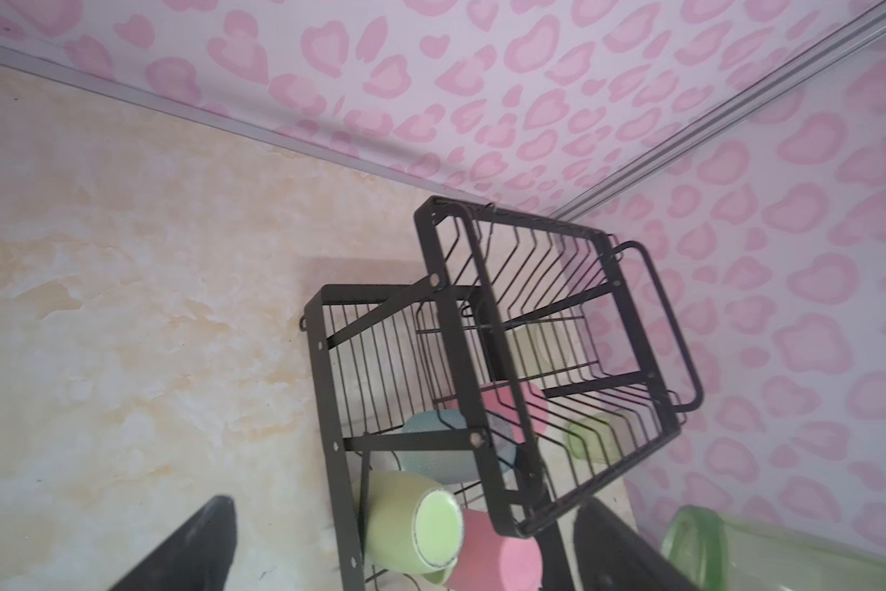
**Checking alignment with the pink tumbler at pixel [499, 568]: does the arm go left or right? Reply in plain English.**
To reach the pink tumbler at pixel [499, 568], the hand has to go right.

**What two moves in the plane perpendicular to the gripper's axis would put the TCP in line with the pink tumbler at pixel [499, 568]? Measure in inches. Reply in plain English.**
To center the pink tumbler at pixel [499, 568] on the tool axis, the gripper moves 3.7in right and 10.2in down.

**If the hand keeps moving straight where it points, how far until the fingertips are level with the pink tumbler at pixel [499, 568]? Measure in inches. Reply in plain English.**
Along the tool axis, the pink tumbler at pixel [499, 568] sits beyond the tool tip by 5.4in.

